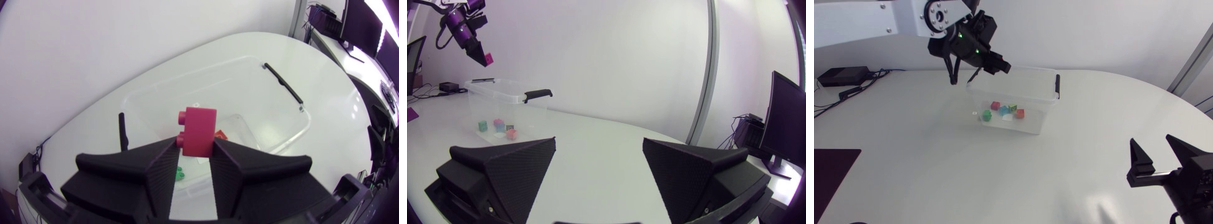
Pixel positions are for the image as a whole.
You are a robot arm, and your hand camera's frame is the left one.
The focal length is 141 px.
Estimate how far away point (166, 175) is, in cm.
6.8
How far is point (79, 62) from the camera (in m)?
0.358
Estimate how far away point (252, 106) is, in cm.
39.2
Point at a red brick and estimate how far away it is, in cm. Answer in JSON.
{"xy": [199, 130], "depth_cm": 9.7}
